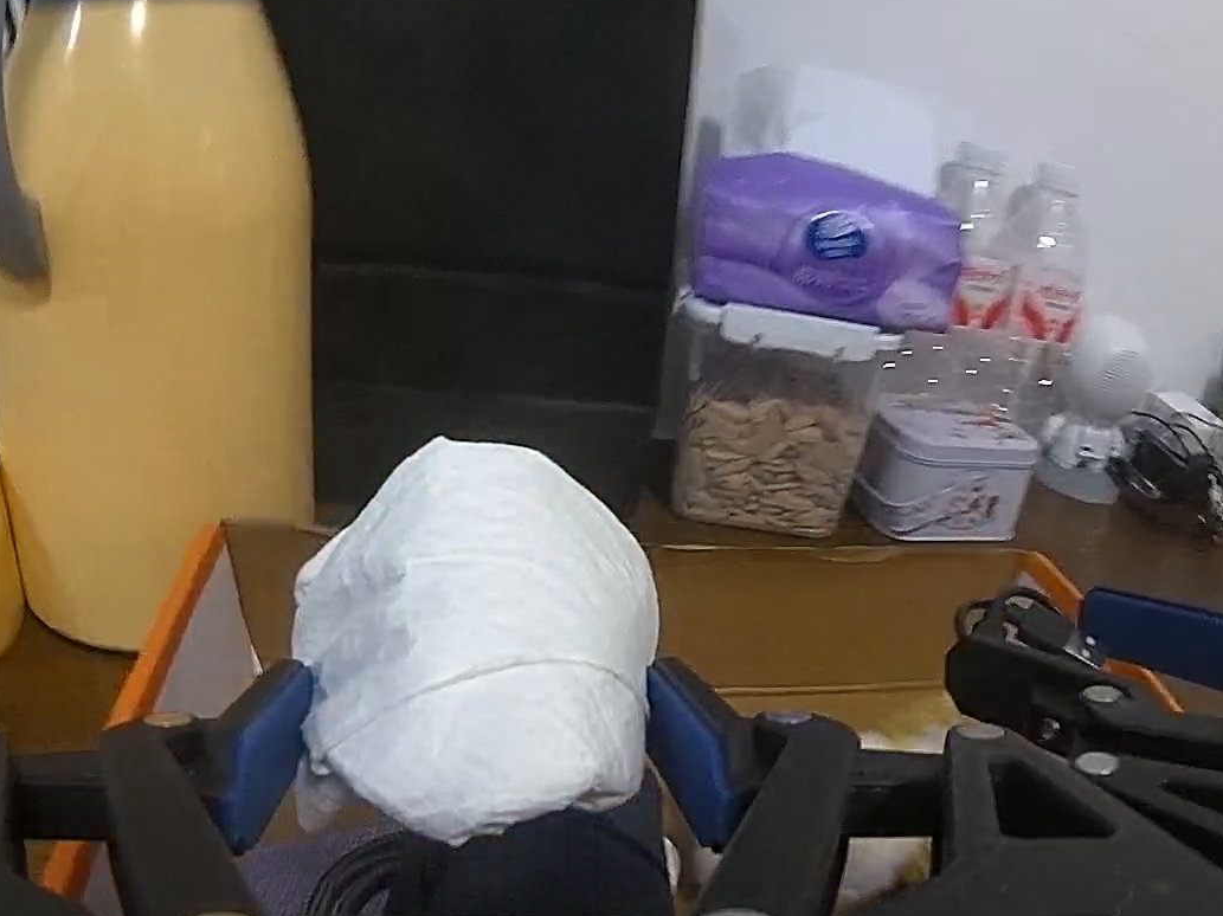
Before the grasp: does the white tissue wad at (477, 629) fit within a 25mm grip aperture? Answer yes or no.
No.
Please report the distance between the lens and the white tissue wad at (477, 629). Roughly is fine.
It's 128mm away.
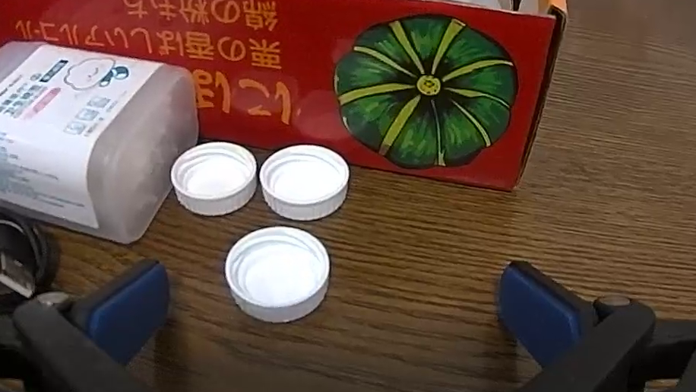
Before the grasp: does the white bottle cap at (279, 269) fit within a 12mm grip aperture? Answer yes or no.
No.
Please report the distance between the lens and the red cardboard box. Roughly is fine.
It's 181mm away.
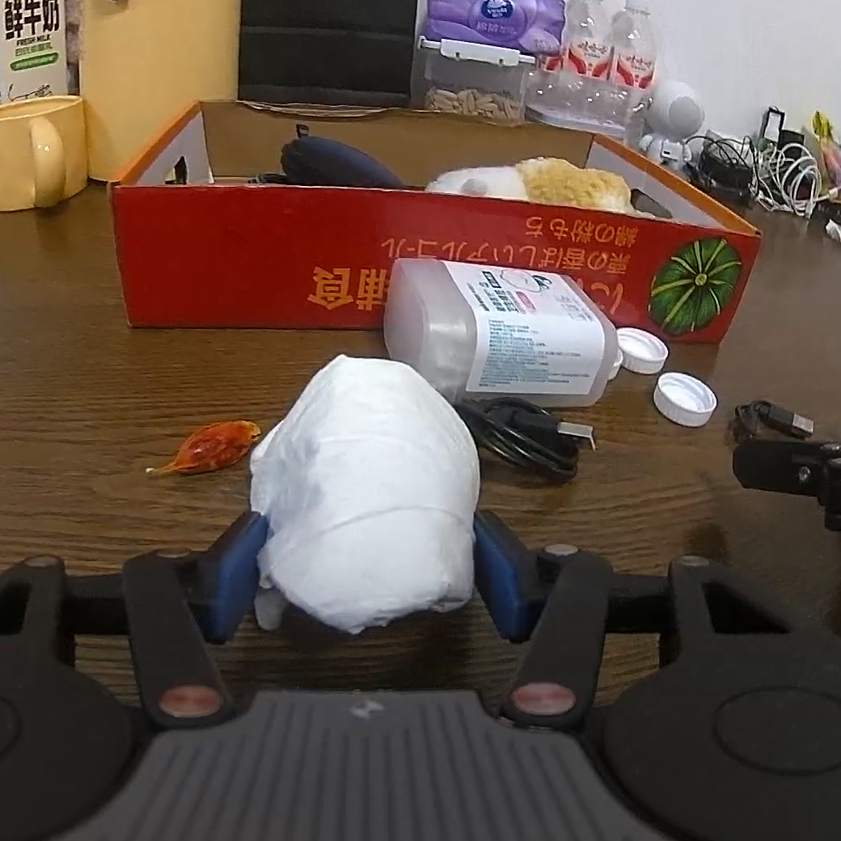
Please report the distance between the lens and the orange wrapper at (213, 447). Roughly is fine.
It's 196mm away.
